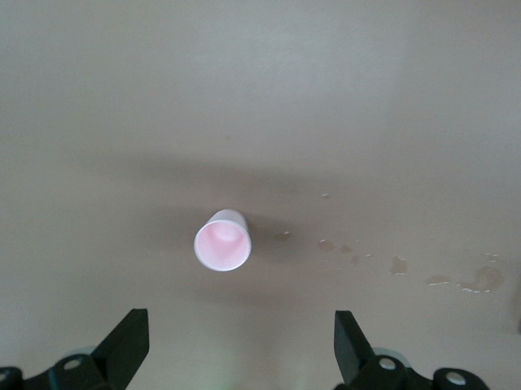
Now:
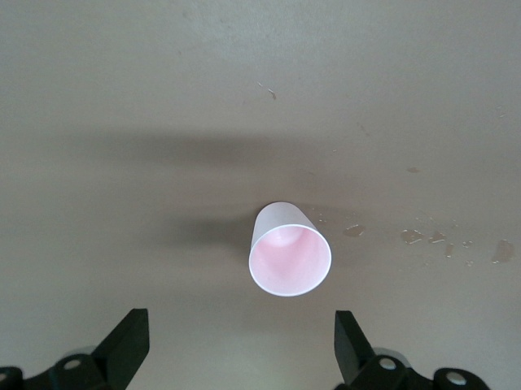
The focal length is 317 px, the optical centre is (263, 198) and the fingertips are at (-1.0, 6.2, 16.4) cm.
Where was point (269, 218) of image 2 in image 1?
[216, 216]
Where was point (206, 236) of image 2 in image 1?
[174, 229]
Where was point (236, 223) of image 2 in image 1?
[196, 222]
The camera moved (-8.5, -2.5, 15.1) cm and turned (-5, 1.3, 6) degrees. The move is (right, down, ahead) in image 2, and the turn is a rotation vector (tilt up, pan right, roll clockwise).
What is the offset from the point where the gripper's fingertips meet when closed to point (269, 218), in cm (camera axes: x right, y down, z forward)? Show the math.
Same point in image 1: (216, 216)
Lens distortion: small
Corrected for the turn = (216, 216) rotated by (5, -1.3, -6) degrees = (209, 194)
Disparity in x = 209 - 269 = -60 px
Pixels from centre = 209 - 263 = -54 px
Depth = (focal length · move right - pixels from centre · move ahead) / disparity = (317 · (-8.5) - (-54) · 15.1) / (-60) = (-2694.5 - (-815.4)) / (-60) = -1879.1 / (-60) = 31.3 cm
Right of the camera = (x - centre x) · depth / focal length = (269 - 263) · 31.3 / 317 = 0.6 cm
Down from the camera = (y - centre y) · depth / focal length = (218 - 198) · 31.3 / 317 = 2.0 cm
Offset = (right, down, depth) - fingertips = (0.6, 2.0, 31.3) - (-1.0, 6.2, 16.4) = (1.6, -4.2, 14.9) cm
If I closed now, would that point be between the fingertips? no
